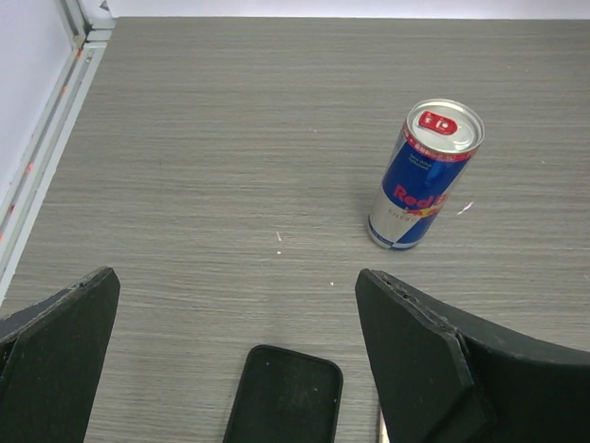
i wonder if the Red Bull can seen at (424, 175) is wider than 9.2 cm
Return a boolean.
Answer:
false
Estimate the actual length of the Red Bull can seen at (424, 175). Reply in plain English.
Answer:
Measured along its longest side, the Red Bull can seen at (424, 175) is about 13.5 cm.
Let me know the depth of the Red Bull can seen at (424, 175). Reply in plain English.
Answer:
The estimated depth of the Red Bull can seen at (424, 175) from the camera is 28.7 cm.
